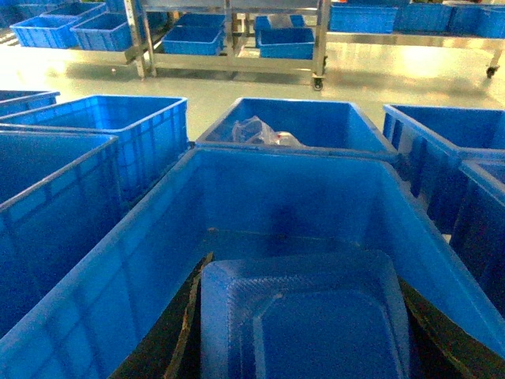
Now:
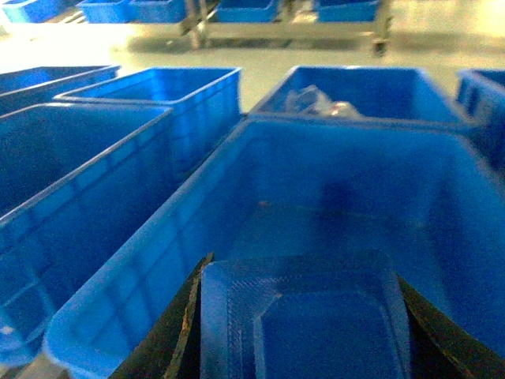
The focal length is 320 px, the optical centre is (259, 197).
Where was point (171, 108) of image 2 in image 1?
[116, 136]
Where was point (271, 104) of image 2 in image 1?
[218, 133]
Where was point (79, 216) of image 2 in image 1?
[11, 250]
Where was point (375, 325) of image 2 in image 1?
on the gripper
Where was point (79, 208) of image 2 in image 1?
[11, 242]
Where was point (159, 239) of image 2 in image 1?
[105, 269]
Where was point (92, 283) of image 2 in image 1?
[29, 319]
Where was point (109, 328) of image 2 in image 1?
[47, 367]
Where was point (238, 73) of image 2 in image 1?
[185, 103]
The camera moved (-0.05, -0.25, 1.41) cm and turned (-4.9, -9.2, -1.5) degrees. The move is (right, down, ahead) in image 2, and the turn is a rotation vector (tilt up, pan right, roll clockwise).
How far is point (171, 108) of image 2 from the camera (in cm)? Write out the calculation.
Match in image 1: (116, 136)
Lens distortion: small
With the camera's turn undone = (116, 136) rotated by (4.9, 9.2, 1.5) degrees = (174, 108)
Shift in x = 174 - 171 = 3 px, too small to triangulate
Estimated depth ~ 58.5 cm
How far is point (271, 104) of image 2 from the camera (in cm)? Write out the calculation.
Match in image 1: (218, 133)
Lens distortion: small
With the camera's turn undone = (218, 133) rotated by (4.9, 9.2, 1.5) degrees = (271, 104)
Shift in x = 271 - 271 = 0 px, too small to triangulate
Estimated depth ~ 62.6 cm
